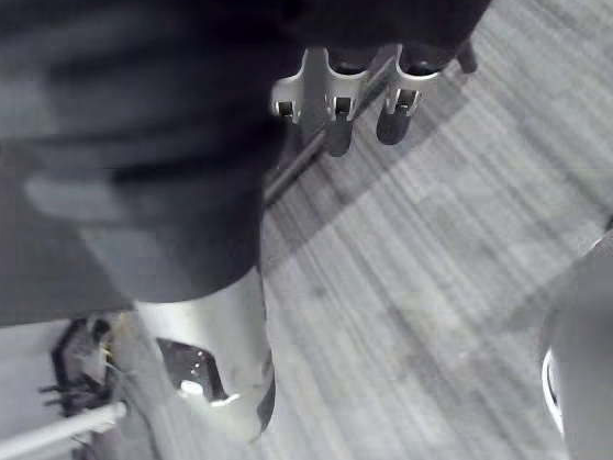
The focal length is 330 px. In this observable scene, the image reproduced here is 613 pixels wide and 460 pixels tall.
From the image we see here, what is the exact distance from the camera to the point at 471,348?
1.906 feet

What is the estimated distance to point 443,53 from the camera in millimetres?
107

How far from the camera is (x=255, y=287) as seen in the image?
0.220ft

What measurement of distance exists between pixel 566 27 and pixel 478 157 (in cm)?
22.2

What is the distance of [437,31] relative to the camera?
0.251 feet

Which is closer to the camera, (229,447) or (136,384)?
(229,447)

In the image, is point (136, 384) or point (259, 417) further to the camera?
point (136, 384)

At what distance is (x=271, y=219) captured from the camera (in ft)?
2.826

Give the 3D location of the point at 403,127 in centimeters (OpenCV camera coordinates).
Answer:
(4.9, -5.2, 17.2)

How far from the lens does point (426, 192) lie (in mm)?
628

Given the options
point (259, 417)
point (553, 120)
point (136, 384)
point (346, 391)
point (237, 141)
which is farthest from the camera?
point (136, 384)

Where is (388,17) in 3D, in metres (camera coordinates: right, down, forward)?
(0.016, -0.042, 0.066)

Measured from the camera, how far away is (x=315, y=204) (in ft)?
2.562

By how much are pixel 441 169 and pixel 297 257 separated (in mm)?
368

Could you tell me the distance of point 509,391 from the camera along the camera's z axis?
548 millimetres

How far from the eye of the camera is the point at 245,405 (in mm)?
70

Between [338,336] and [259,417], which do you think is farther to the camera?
[338,336]

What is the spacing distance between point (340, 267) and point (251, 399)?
66.1 centimetres

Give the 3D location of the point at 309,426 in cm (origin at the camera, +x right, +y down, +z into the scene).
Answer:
(0.6, 45.3, 75.9)

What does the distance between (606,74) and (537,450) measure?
0.571 meters

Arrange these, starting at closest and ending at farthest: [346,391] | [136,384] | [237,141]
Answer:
[237,141]
[346,391]
[136,384]

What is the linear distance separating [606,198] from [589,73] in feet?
0.611

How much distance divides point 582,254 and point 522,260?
0.075 m
